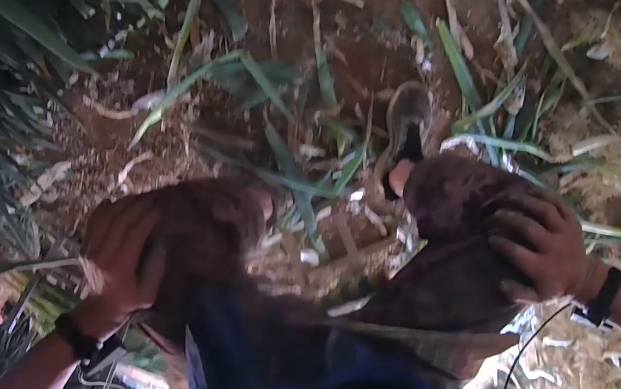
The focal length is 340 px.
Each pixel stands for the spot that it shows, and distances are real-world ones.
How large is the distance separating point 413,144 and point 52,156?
1004 millimetres

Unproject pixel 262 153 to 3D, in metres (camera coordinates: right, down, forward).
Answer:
(-0.112, -0.096, 0.771)

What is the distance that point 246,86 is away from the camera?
0.683 metres

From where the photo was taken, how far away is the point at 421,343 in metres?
0.361

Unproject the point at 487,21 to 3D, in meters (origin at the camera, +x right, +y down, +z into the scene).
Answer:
(0.399, -0.373, 0.594)

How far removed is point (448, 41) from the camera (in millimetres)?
629

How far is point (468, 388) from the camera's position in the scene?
1977 mm

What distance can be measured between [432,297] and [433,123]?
1.616ft

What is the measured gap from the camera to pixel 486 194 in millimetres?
378

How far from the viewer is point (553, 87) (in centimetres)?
65.7

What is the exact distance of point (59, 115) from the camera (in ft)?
2.386

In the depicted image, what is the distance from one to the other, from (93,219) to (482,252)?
0.458m

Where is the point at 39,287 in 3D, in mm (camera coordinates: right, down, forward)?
(-916, 332, 838)

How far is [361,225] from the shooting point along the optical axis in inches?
36.40

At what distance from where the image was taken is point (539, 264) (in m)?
0.301

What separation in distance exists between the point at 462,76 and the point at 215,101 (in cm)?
56.0
